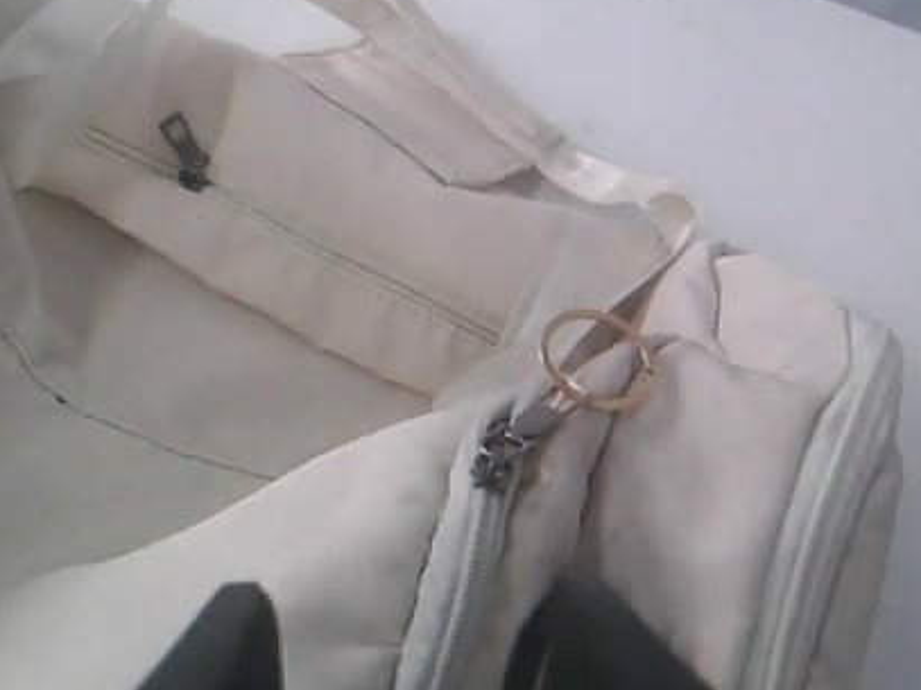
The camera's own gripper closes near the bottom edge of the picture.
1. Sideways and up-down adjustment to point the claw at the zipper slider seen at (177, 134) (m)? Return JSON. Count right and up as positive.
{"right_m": -0.086, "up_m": 0.006}
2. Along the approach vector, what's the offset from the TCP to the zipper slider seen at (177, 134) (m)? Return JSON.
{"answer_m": 0.359}
